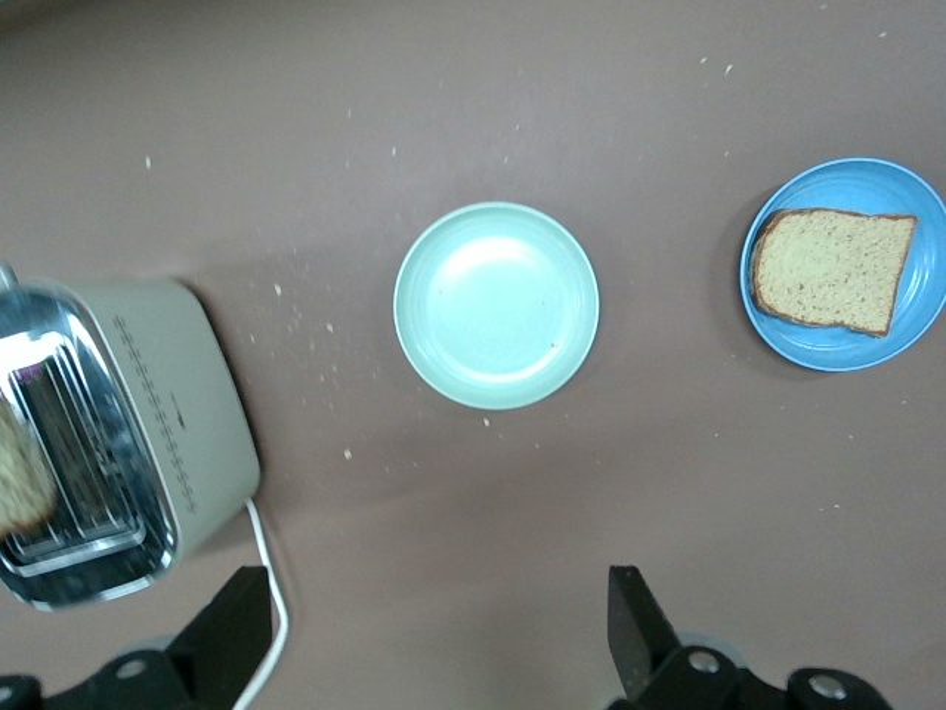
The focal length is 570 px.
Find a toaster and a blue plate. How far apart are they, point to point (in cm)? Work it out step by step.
Toaster: at (116, 377), depth ≈ 41.8 cm
Blue plate: at (868, 185), depth ≈ 54.1 cm
Offset across the image ≈ 66.4 cm
Depth offset = 54.1 - 41.8 = 12.3 cm
Distance = √(offset across the image² + depth offset²) = √(66.4² + 12.3²) = 67.5 cm
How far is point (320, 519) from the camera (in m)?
0.62
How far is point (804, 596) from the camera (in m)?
0.61
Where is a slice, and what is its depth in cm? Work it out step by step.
Pixel: (825, 265)
Edges: (755, 253), (899, 276)
Span in the image = √((899 - 755)² + (276 - 253)²) = 146 px
Real span ≈ 13.7 cm
Distance = focal length · real span / span in the image = 570 · 13.7 / 146 = 53.5 cm
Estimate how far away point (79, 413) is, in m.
0.42
